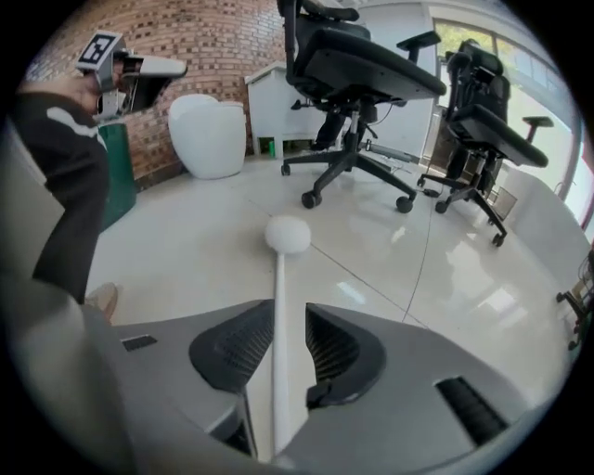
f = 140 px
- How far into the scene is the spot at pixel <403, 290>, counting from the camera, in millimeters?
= 223
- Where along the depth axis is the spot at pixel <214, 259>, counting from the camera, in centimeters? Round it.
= 29
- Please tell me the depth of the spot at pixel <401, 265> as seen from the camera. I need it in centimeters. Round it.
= 27
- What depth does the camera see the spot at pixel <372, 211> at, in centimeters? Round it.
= 46
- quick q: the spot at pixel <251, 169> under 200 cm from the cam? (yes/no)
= yes
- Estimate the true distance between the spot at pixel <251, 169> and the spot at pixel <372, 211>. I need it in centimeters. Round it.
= 83
